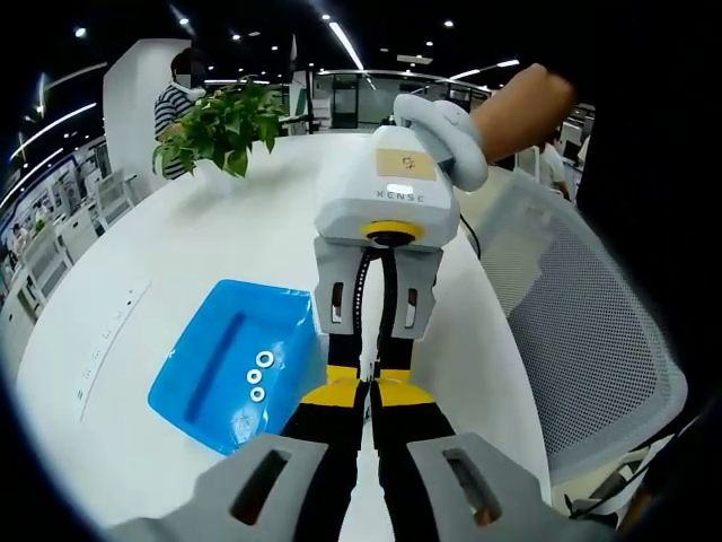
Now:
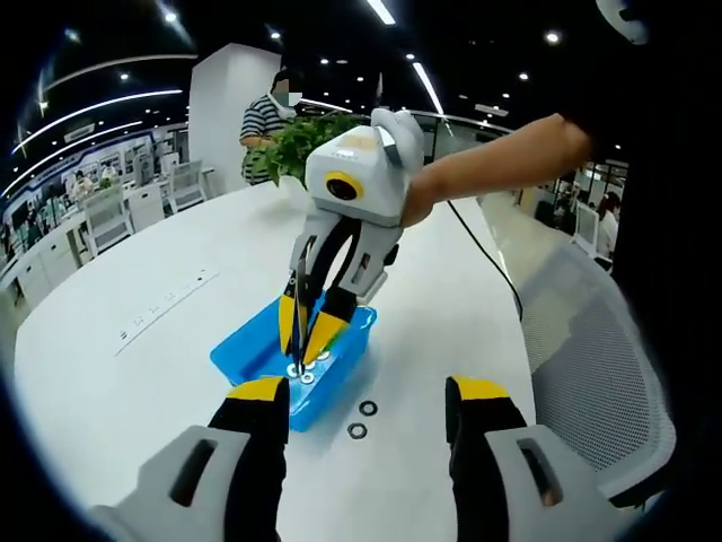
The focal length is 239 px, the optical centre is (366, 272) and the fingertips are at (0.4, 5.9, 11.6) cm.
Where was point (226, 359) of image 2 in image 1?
[164, 399]
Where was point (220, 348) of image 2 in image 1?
[156, 386]
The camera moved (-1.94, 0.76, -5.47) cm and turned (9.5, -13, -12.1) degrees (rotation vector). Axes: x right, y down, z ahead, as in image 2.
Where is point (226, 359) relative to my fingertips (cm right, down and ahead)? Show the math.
In image 1: (164, 399)
Lens distortion: too large to triangulate
Estimated depth ≈ 21.7 cm
Right of the camera ≈ -15.4 cm
Down from the camera ≈ 9.6 cm
Offset = (right, down, depth) - fingertips = (-15.4, 9.6, 21.7) - (0.4, 5.9, 11.6) = (-15.8, 3.7, 10.1) cm
Between the fingers? no
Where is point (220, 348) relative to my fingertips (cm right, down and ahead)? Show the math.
In image 1: (156, 386)
Lens distortion: too large to triangulate
Estimated depth ≈ 21.1 cm
Right of the camera ≈ -15.5 cm
Down from the camera ≈ 8.1 cm
Offset = (right, down, depth) - fingertips = (-15.5, 8.1, 21.1) - (0.4, 5.9, 11.6) = (-15.9, 2.2, 9.5) cm
Between the fingers? no
